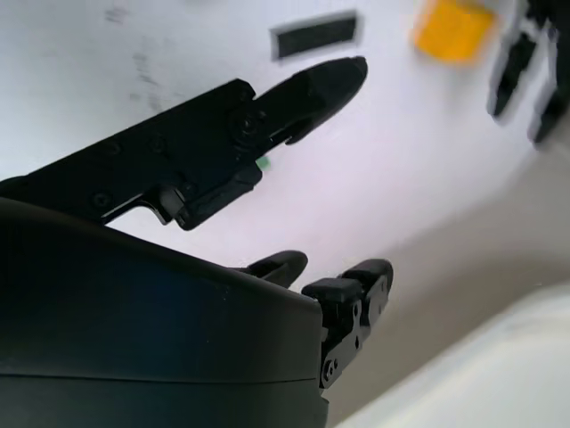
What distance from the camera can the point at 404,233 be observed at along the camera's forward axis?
2.702ft

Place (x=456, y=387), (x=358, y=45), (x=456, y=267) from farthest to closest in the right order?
1. (x=456, y=267)
2. (x=456, y=387)
3. (x=358, y=45)

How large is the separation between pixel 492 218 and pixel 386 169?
81.7cm

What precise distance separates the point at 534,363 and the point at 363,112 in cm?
93.7

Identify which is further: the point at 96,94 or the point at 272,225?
the point at 272,225

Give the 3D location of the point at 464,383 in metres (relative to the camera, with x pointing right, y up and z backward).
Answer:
(0.448, -0.439, -0.904)

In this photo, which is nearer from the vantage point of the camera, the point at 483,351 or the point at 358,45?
the point at 358,45

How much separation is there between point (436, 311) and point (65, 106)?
105.7cm

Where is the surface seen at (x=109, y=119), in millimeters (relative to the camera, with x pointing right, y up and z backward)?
(-141, 73, -267)

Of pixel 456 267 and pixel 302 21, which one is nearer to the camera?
pixel 302 21

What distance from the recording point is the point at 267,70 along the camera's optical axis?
0.995 feet

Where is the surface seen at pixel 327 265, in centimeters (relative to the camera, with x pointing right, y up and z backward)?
(7.2, -10.4, -72.8)

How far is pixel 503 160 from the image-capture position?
78.6 centimetres

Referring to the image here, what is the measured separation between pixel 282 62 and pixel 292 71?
0.015 metres

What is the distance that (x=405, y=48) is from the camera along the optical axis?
1.195 feet

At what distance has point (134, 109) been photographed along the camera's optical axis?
0.887ft

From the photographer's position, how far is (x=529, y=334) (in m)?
0.992

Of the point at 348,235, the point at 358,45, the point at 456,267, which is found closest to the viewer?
the point at 358,45

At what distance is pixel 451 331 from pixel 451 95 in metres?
0.777

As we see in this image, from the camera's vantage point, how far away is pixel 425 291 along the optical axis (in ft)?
3.537

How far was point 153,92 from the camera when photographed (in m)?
0.268

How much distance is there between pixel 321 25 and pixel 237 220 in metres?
0.248

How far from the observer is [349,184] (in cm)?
52.0
